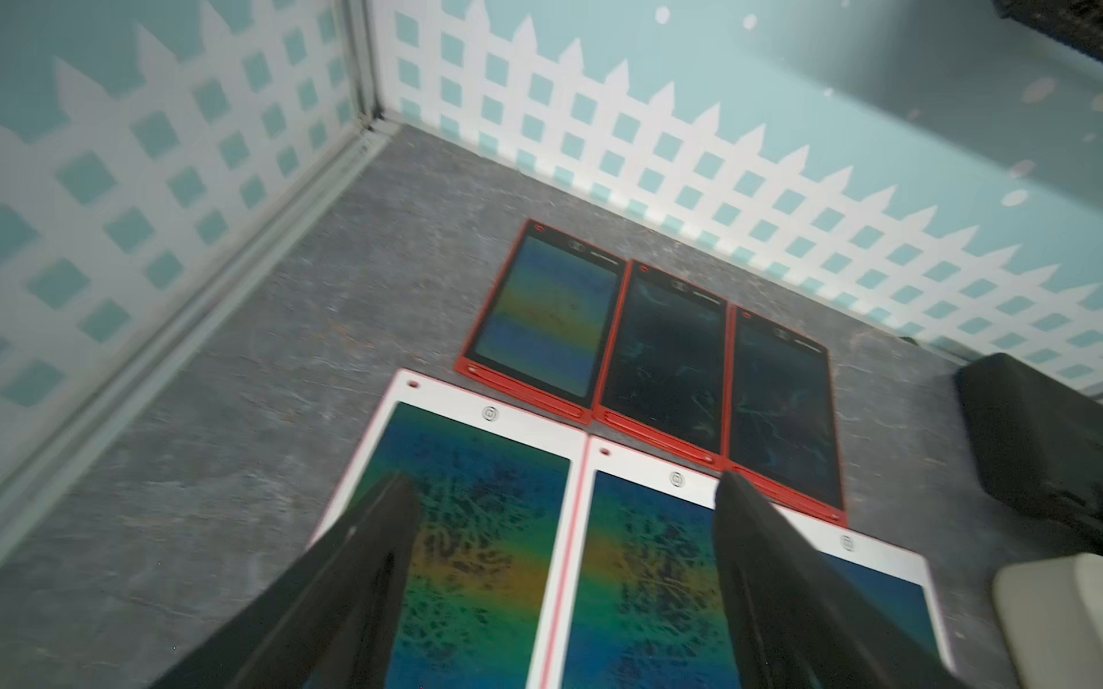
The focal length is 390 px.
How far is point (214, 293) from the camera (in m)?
0.400
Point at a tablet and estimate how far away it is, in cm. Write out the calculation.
Position in the image: (534, 350)
Edges: (491, 293), (605, 344)
Size in the image = √((605 - 491)² + (344 - 293)²) = 125 px
True size ≈ 15.5 cm
Distance = focal length × true size / size in the image = 390 × 15.5 / 125 = 48.4 cm
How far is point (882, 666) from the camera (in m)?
0.052
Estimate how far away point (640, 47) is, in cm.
42.4
